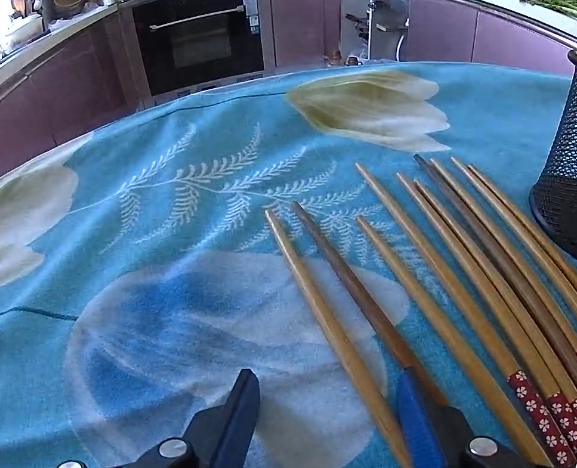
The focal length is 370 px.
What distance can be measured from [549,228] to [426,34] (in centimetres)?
126.6

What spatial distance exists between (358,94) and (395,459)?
254mm

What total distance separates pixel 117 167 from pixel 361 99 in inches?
7.31

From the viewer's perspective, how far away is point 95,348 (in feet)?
0.45

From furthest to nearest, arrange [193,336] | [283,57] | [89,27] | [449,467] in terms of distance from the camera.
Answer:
[283,57]
[89,27]
[193,336]
[449,467]

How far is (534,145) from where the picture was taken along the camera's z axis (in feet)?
0.76

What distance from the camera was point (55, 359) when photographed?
135mm

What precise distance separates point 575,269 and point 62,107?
4.278 feet

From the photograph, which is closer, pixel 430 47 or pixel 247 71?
pixel 430 47

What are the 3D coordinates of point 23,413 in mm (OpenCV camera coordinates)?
(-119, 71, 115)

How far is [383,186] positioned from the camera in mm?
199

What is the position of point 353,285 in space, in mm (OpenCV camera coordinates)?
(27, 21, 148)

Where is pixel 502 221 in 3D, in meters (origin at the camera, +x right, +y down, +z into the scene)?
(0.113, -0.010, 0.173)

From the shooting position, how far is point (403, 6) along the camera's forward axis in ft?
4.25

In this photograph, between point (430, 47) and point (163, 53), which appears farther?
point (163, 53)

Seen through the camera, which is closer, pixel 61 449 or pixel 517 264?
pixel 61 449

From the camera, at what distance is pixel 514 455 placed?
0.183 feet

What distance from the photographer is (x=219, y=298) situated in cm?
15.1

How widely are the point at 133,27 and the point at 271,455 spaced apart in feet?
7.81

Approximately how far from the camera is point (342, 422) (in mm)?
109

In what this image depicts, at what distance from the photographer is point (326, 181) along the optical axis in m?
0.21

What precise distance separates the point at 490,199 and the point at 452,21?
1101mm

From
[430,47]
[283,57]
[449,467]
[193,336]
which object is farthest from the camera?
[283,57]
